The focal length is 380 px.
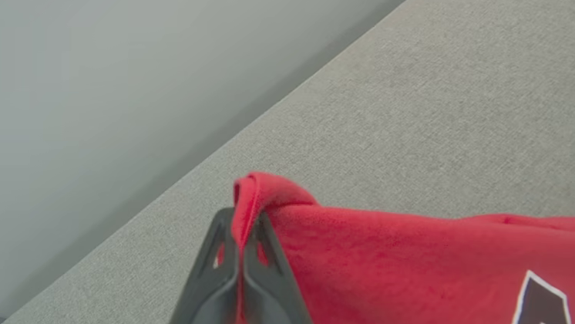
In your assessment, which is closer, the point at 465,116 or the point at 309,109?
the point at 465,116

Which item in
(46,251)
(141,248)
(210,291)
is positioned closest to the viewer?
(210,291)

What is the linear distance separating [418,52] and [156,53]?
0.32 m

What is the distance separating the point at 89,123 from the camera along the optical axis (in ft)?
1.60

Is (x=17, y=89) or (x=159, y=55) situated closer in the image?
(x=17, y=89)

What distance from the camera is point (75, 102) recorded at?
45.9cm

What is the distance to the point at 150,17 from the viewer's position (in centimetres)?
45.7

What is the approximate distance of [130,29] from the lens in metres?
0.45

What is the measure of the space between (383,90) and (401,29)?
108mm

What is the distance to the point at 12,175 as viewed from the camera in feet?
1.51

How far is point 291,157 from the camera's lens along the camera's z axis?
0.38m

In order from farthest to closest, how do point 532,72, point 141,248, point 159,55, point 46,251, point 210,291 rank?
point 46,251, point 159,55, point 532,72, point 141,248, point 210,291

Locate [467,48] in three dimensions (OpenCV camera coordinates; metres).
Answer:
(0.180, -0.115, 0.424)

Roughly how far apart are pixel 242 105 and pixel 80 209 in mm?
322

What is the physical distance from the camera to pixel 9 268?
0.55 meters

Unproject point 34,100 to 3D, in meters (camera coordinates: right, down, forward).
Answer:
(-0.307, -0.077, 0.421)

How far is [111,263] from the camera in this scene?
1.158 ft

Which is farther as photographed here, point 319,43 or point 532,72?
point 319,43

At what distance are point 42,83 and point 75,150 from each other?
0.366 ft

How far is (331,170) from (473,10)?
0.26 meters

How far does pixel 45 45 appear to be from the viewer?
0.40 m

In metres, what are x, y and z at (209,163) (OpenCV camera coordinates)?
(-0.087, 0.001, 0.411)

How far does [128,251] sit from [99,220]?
301 mm
